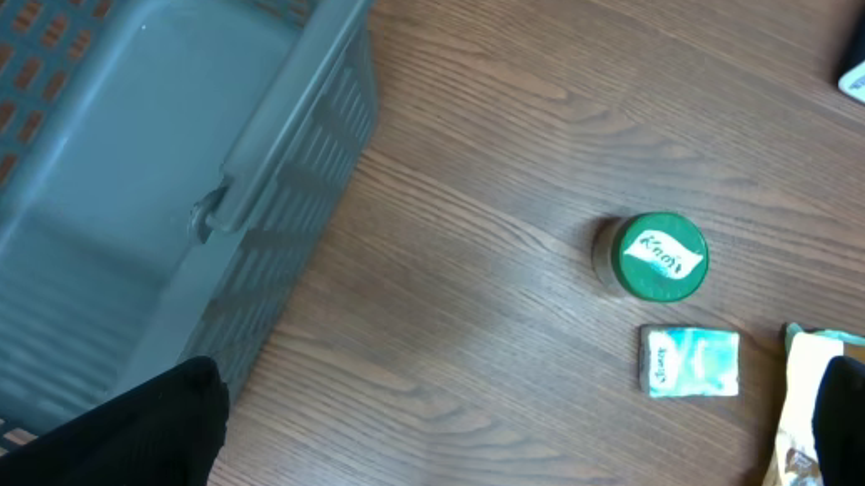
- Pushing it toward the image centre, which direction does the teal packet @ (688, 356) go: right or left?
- left
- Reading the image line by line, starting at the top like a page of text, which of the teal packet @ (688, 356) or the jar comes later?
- the teal packet
